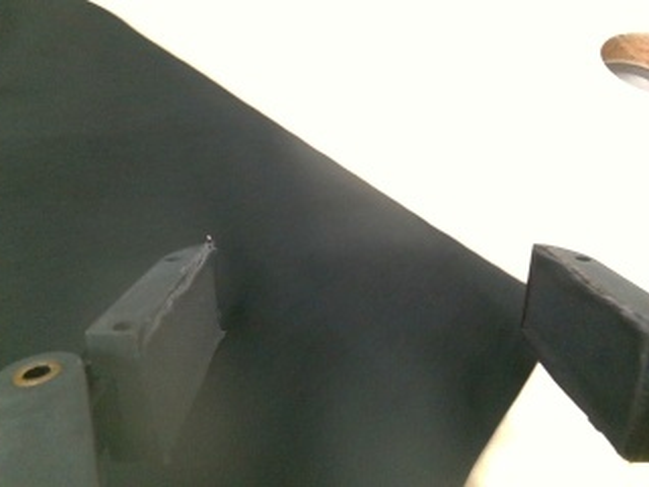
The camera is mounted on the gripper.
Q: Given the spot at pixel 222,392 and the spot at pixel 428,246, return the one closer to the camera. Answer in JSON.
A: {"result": "spot at pixel 222,392"}
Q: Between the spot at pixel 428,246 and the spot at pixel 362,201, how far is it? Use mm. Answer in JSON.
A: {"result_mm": 29}
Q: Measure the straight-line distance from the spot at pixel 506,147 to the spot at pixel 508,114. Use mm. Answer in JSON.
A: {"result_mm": 20}
